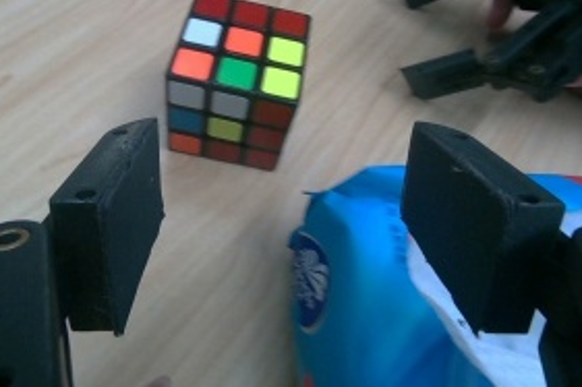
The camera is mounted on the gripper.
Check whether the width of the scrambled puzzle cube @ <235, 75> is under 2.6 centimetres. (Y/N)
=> N
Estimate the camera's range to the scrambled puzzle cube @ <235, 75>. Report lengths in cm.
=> Along the camera's viewing axis, the scrambled puzzle cube @ <235, 75> is 18.4 centimetres out.
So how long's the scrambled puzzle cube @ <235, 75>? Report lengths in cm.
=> The longest side of the scrambled puzzle cube @ <235, 75> is approximately 7.5 centimetres.
